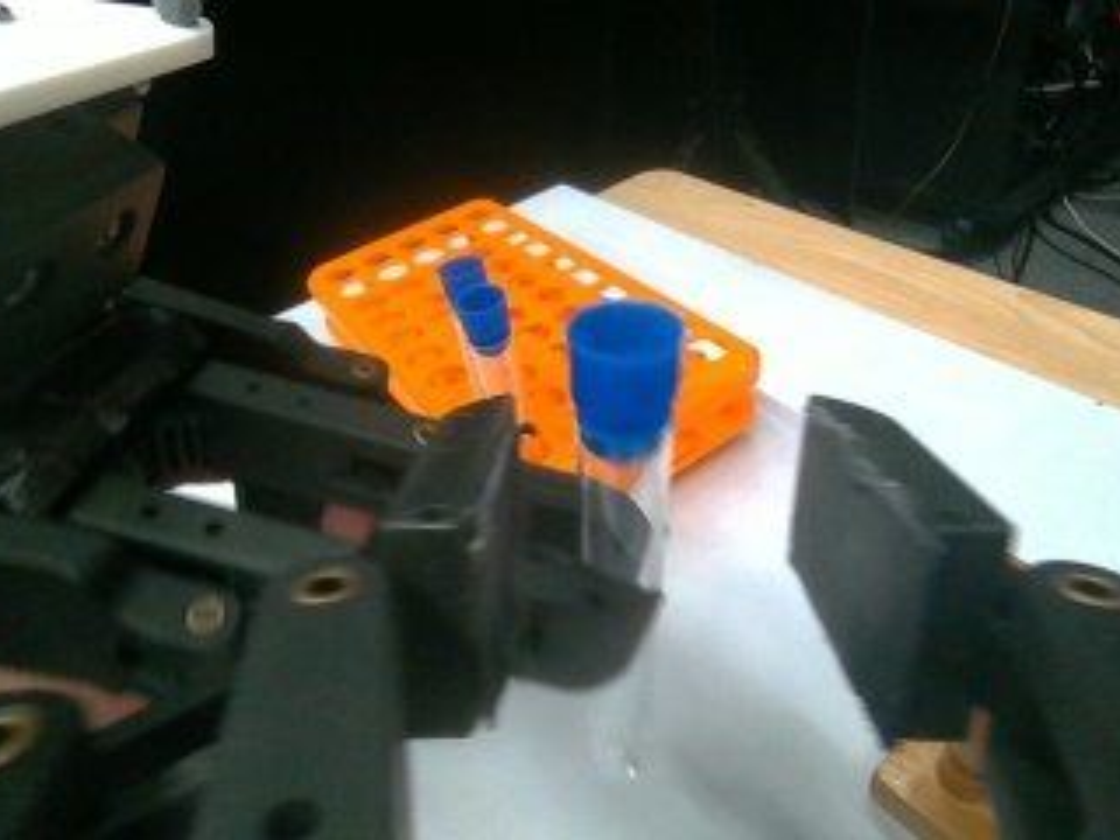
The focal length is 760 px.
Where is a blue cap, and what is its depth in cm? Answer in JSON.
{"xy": [624, 330], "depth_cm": 10.3}
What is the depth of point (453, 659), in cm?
7.6
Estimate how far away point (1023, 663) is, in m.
0.06
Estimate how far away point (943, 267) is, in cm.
46.3
